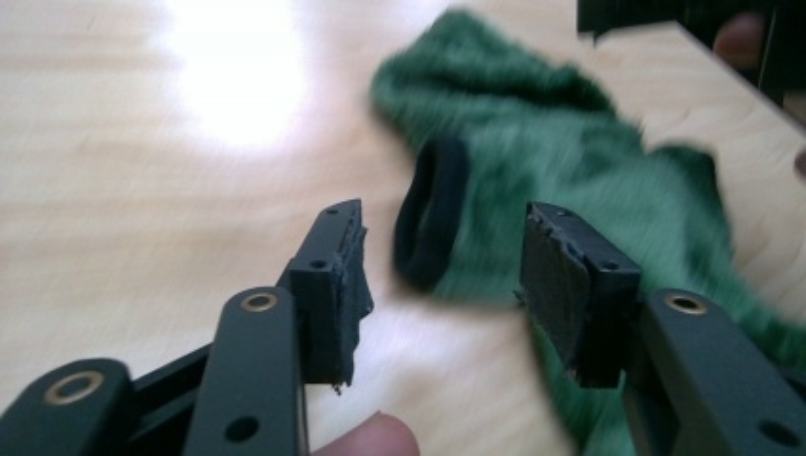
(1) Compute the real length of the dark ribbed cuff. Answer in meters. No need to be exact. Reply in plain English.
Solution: I make the dark ribbed cuff about 0.05 m.
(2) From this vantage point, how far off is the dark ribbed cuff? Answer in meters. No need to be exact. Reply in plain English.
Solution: 0.13 m.
